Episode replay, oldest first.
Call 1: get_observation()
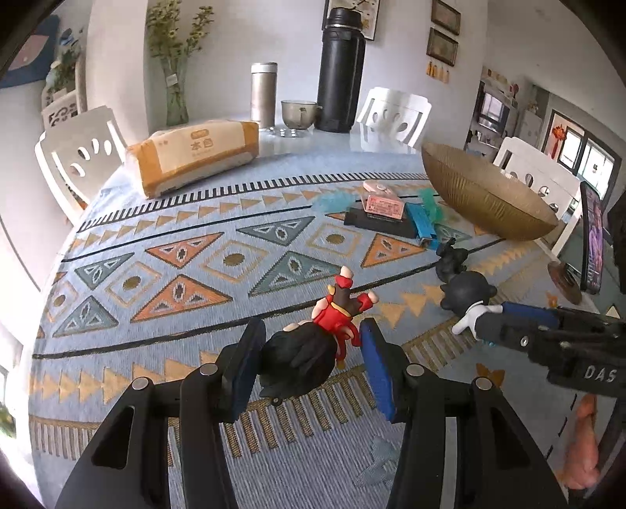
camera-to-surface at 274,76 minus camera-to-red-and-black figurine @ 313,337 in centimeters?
37 centimeters
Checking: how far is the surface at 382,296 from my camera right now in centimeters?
19 centimeters
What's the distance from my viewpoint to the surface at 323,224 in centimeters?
25 centimeters
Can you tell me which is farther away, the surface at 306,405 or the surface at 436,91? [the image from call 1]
the surface at 436,91
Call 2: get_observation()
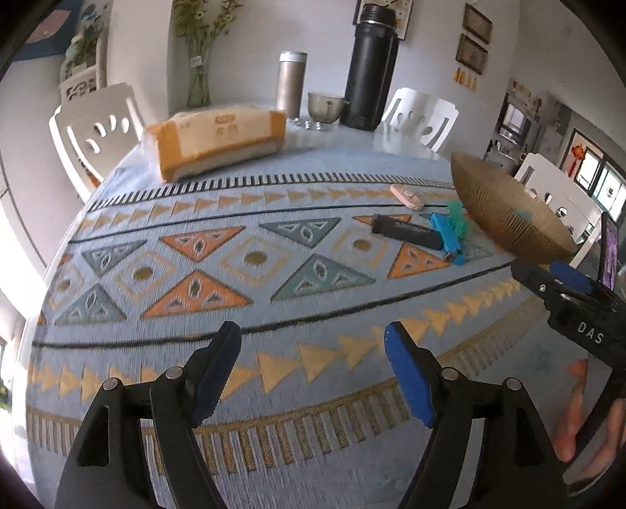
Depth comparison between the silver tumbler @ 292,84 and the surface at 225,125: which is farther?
the silver tumbler @ 292,84
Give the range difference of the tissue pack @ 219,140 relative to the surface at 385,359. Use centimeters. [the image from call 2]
12 centimeters
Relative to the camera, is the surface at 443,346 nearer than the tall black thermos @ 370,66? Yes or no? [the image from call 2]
yes
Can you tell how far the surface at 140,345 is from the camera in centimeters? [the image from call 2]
12 centimeters
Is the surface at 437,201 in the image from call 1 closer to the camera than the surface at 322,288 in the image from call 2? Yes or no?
no
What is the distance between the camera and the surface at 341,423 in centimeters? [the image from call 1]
11 centimeters
